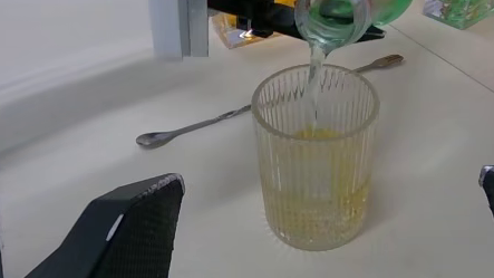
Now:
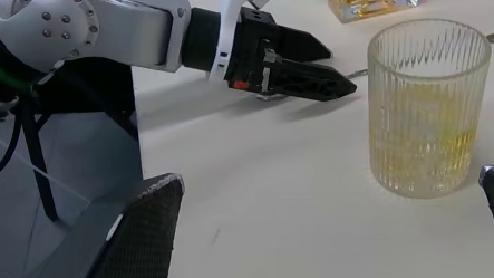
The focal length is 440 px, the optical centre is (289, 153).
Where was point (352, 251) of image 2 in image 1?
out of view
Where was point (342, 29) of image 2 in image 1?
[229, 56]
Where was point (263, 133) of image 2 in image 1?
hidden
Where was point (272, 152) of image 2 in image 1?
hidden
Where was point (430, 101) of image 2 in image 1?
[322, 161]
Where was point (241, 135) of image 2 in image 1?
hidden
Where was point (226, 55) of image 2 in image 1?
moved
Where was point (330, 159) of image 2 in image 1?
[222, 211]
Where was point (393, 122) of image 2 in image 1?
[284, 180]
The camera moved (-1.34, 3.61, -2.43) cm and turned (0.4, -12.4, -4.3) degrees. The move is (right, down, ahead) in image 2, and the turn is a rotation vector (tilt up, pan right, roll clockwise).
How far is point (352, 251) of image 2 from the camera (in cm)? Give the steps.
Match in image 1: out of view, so can't triangulate
Depth ≈ 26.4 cm
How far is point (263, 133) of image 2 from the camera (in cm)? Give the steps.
Match in image 1: hidden, so can't triangulate
Depth ≈ 35.3 cm
